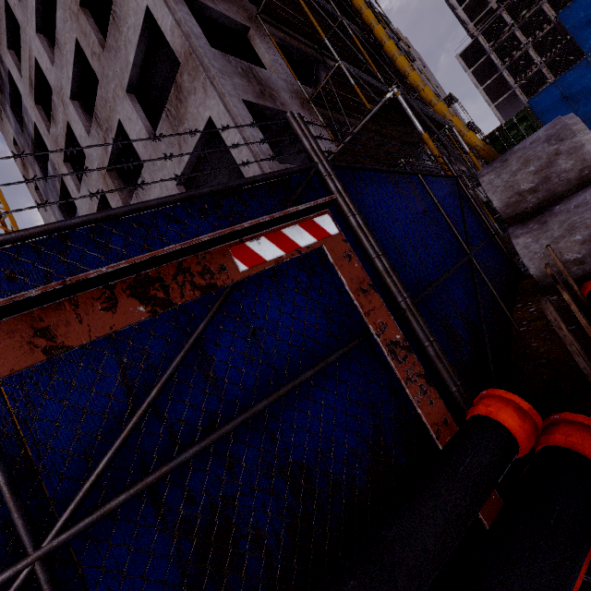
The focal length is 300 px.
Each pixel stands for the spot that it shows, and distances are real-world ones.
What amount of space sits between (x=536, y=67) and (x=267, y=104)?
2618 inches

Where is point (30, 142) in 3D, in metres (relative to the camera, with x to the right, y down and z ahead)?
(-17.08, -9.87, 19.08)

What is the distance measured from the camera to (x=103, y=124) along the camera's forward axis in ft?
40.0

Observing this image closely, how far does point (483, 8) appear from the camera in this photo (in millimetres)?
60188

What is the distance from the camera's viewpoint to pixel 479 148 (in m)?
13.1

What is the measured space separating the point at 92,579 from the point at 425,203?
12.3 feet

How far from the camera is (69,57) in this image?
12.5m

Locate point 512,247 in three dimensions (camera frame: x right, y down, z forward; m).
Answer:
(7.51, -1.64, 10.21)

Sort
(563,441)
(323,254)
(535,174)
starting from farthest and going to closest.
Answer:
(535,174) → (323,254) → (563,441)

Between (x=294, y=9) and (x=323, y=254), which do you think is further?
(x=294, y=9)

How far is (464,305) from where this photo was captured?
2.69 m

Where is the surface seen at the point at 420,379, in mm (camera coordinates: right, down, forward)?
(597, 403, 1410)

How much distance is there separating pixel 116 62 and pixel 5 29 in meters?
13.4

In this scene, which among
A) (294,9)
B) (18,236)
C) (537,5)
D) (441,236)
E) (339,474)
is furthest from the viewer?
(537,5)

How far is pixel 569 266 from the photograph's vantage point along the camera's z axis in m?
3.77

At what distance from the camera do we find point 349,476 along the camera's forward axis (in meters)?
1.50

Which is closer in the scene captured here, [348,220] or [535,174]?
[348,220]

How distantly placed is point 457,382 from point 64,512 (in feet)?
6.57

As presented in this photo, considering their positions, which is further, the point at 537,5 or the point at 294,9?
the point at 537,5

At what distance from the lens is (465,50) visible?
183 ft

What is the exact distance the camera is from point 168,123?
9.45 m

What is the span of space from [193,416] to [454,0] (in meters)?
85.9

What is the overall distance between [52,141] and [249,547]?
22581 millimetres
